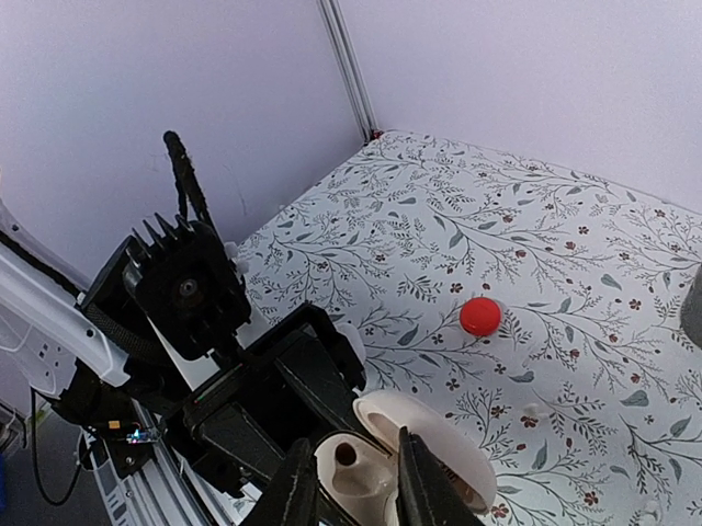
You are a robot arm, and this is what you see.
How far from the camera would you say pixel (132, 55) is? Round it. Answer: 48 cm.
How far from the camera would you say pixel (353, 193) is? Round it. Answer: 69 cm.
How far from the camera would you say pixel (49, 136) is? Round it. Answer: 43 cm.
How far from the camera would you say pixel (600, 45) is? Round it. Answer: 38 cm.
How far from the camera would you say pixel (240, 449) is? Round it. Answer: 13 cm.
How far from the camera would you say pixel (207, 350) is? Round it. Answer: 14 cm.
